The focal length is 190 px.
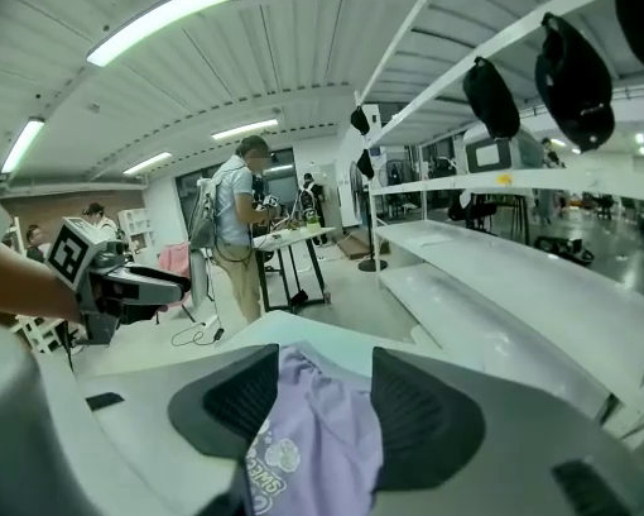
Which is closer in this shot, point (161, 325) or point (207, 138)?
point (161, 325)

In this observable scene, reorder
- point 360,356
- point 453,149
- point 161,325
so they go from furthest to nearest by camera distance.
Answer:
1. point 453,149
2. point 161,325
3. point 360,356

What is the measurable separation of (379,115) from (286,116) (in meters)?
2.605

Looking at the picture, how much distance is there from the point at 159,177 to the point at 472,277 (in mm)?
6334

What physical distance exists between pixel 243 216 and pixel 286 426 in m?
1.089

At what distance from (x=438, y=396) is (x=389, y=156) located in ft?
18.789

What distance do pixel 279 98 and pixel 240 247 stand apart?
2765mm

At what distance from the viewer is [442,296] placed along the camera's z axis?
131.6cm

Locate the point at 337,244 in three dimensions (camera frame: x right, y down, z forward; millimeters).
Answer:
(328, -276, 3940)

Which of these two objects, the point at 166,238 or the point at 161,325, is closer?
the point at 161,325

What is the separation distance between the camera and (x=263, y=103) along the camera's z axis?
2462mm

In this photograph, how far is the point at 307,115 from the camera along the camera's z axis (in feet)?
11.365

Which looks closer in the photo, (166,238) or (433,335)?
(433,335)

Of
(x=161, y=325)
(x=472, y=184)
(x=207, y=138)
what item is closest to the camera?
(x=472, y=184)

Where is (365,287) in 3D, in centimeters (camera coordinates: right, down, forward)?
(48.4, 33.1, 208.0)

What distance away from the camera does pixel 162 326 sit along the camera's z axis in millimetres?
1784

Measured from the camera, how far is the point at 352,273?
251.6cm

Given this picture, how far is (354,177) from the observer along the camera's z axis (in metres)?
2.314

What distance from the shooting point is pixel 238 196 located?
1074 millimetres

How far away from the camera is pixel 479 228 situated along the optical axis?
1.950 meters

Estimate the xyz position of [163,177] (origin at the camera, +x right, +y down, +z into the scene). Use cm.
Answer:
(-419.0, -211.0, 397.7)

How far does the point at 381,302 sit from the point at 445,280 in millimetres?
615

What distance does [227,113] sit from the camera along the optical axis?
2.445 meters
